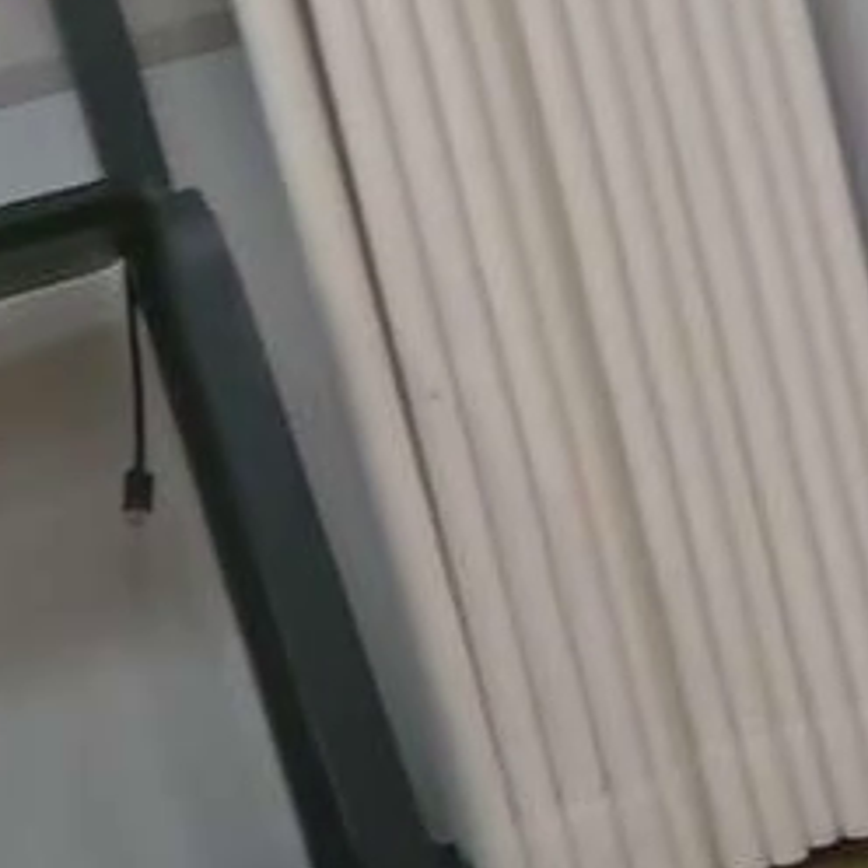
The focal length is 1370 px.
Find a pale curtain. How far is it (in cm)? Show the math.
Pixel: (568, 288)
Edges: (340, 366), (858, 233)
Apparent size = sqrt((858 - 340)^2 + (366 - 233)^2) = 535 px
Real size ≈ 37.1 cm
Distance = focal length * real size / apparent size = 1370 * 37.1 / 535 = 95.0 cm
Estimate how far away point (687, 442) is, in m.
0.929
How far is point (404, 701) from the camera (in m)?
1.014
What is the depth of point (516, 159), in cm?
88.9
